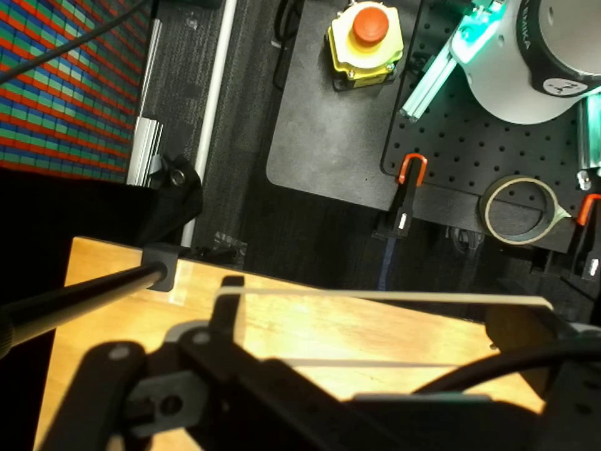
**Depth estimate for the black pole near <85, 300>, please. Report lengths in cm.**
approx. 39.8 cm

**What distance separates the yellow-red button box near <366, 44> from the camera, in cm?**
approx. 50.5 cm

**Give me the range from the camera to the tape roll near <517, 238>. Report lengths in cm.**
approx. 57.4 cm

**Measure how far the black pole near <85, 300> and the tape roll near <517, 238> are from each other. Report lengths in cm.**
approx. 49.0 cm

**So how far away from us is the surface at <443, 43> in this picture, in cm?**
approx. 56.6 cm

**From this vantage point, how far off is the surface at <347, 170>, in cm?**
approx. 58.5 cm

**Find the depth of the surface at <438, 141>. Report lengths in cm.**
approx. 57.5 cm

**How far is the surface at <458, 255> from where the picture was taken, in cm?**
approx. 141.6 cm

